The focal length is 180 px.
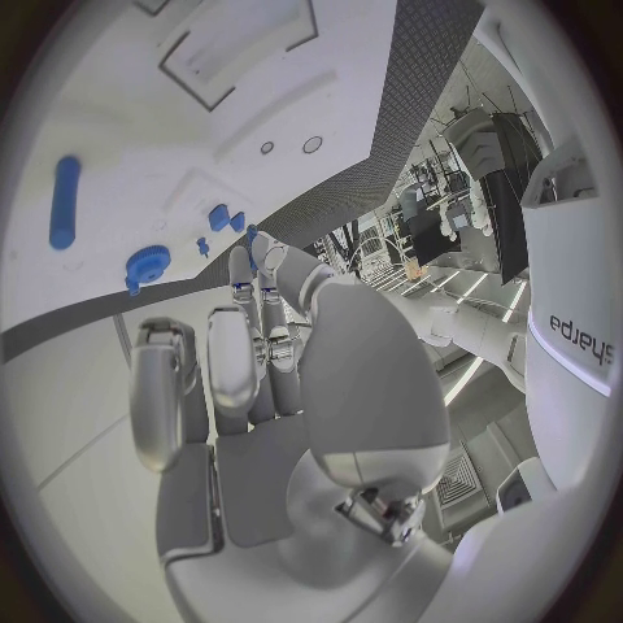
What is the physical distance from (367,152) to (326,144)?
90mm

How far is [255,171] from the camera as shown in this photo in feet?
0.490

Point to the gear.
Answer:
(147, 268)

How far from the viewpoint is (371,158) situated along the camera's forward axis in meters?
0.231

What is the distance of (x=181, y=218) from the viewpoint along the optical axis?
148mm

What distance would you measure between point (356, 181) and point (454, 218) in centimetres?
253.0

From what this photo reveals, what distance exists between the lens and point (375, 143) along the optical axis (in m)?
0.192

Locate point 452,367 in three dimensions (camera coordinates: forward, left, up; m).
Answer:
(2.733, -2.971, -0.920)

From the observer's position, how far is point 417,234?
8.969ft

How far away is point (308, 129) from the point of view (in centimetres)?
12.4

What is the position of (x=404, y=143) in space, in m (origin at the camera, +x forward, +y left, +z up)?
(0.206, -0.161, 0.218)

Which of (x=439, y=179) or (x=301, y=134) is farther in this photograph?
(x=439, y=179)

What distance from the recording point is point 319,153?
0.166 m

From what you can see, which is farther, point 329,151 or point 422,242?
point 422,242

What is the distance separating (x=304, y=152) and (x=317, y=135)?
22 mm

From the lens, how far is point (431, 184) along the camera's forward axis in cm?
183.8

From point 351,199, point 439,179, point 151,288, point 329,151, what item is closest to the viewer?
point 329,151

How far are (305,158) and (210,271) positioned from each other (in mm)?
319
